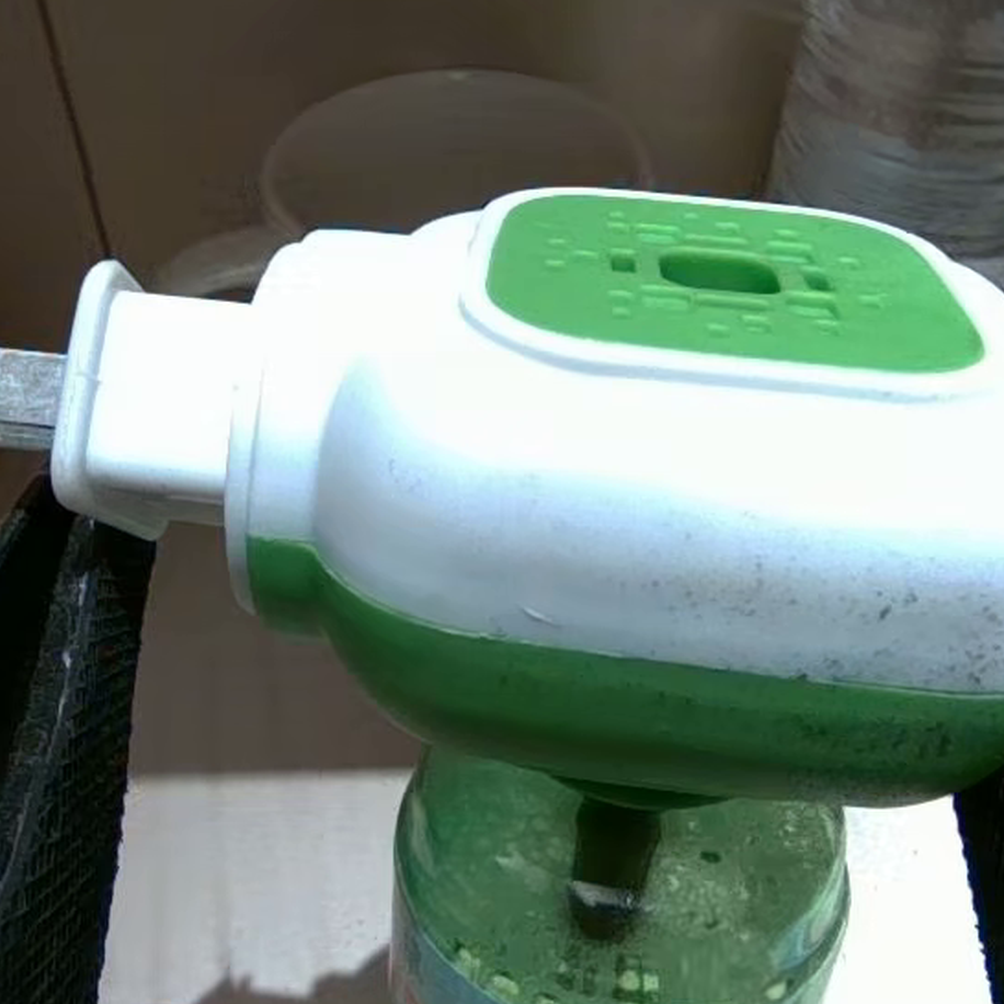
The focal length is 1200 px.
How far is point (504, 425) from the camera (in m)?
0.064
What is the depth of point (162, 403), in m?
0.075
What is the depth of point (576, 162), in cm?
29.4
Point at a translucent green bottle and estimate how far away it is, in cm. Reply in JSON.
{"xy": [620, 931], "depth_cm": 9.4}
